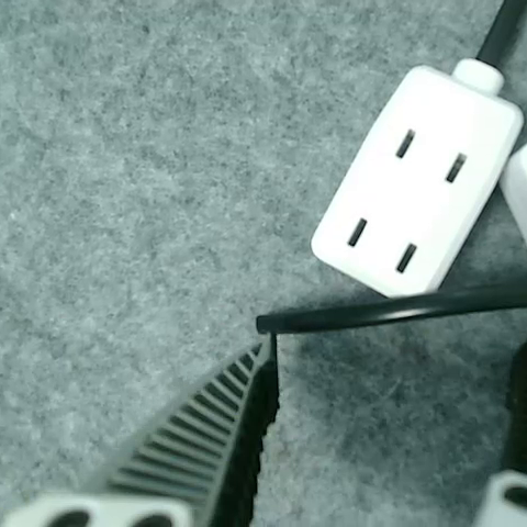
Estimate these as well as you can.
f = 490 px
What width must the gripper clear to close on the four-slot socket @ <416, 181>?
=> In reality, the four-slot socket @ <416, 181> is 3.0 cm wide.
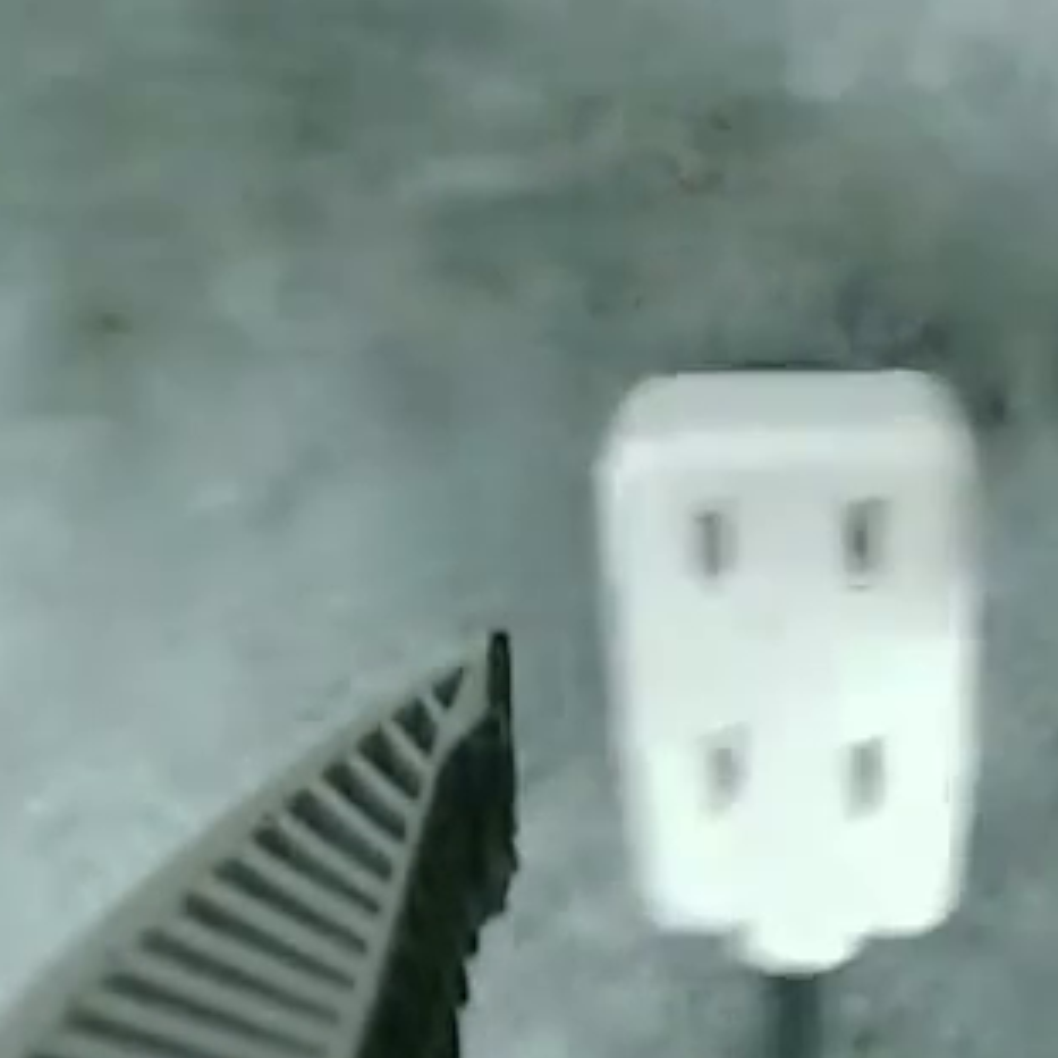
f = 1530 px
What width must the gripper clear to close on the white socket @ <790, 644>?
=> In reality, the white socket @ <790, 644> is 3.1 cm wide.
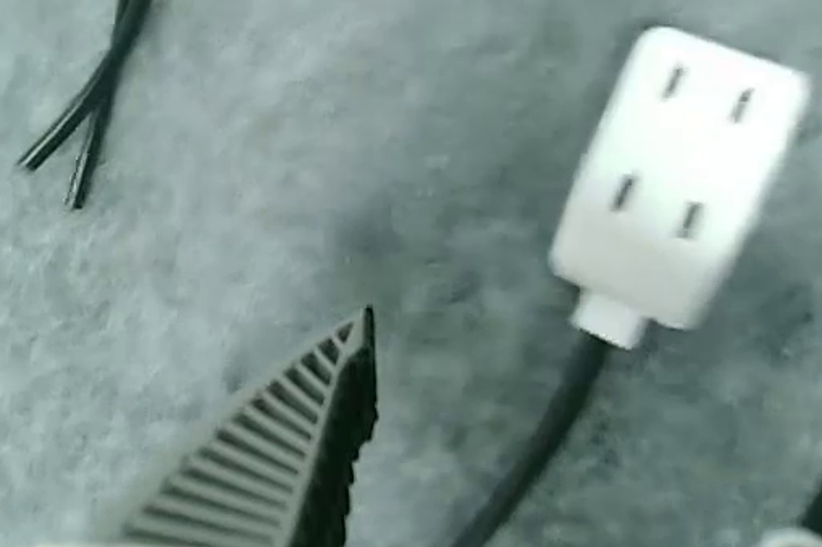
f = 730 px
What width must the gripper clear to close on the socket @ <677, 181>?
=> In reality, the socket @ <677, 181> is 3.1 cm wide.
